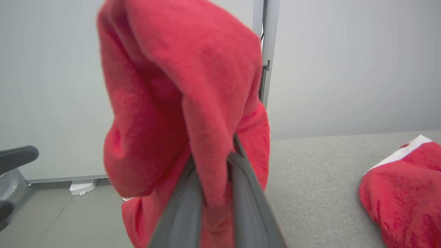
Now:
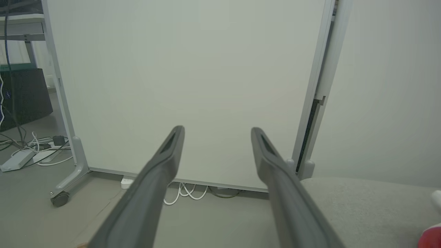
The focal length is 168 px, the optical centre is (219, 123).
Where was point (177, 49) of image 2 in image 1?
[94, 22]
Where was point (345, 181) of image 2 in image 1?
[293, 142]
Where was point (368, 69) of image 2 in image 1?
[307, 26]
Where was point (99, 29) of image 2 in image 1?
out of view
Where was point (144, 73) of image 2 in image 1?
[59, 57]
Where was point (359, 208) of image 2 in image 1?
[304, 167]
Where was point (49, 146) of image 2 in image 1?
out of view
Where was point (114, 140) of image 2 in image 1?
[45, 143]
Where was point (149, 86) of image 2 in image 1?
[69, 73]
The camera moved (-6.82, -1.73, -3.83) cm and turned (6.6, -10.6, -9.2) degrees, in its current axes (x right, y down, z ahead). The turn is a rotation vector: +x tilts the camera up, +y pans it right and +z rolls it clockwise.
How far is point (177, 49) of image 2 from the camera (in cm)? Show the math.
Same point in image 1: (94, 22)
Lens distortion: too large to triangulate
Depth by eye ~ 56.8 cm
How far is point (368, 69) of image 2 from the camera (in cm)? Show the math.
Same point in image 1: (307, 26)
Lens distortion: too large to triangulate
Depth by eye ~ 51.8 cm
